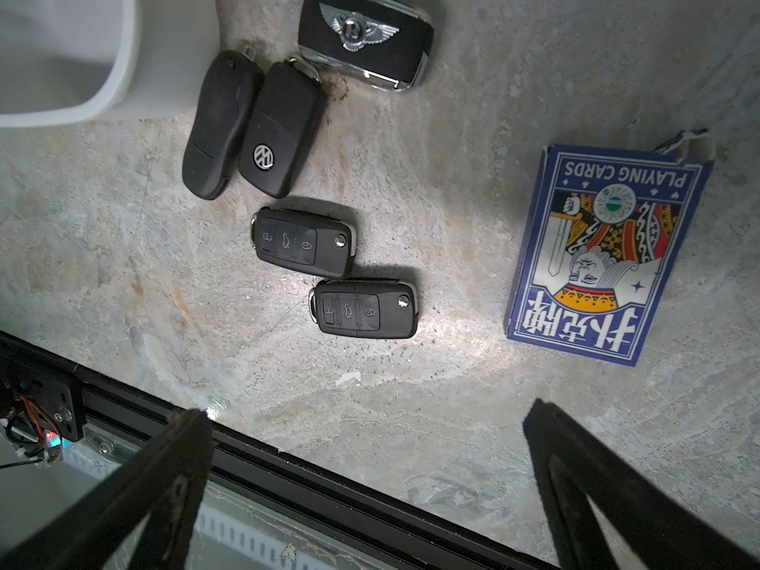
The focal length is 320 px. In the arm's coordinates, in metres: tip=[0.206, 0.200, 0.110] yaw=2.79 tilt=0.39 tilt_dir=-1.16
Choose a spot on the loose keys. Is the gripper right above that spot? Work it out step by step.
Loose keys: pixel (303, 242)
Where the gripper would land: (418, 338)
Gap right in the image ≈ -0.068 m
Gap up in the image ≈ 0.055 m
Image right, in the arm's axes = (cos(yaw), sin(yaw)) = (cos(2.79), sin(2.79)) = (-0.939, 0.344)
Image up, in the arm's axes = (-sin(yaw), cos(yaw)) = (-0.344, -0.939)
Move = gap right * image right + gap up * image up = -0.068 * (-0.939, 0.344) + 0.055 * (-0.344, -0.939) = (0.045, -0.075) m
Goal = tip + move = (0.206, 0.200) + (0.045, -0.075) = (0.251, 0.125) m
Length of the move = sqrt(0.045^2 + (-0.075)^2) = 0.087 m
Lined up (within 0.02 m)? 0.087 >= 0.02, so no
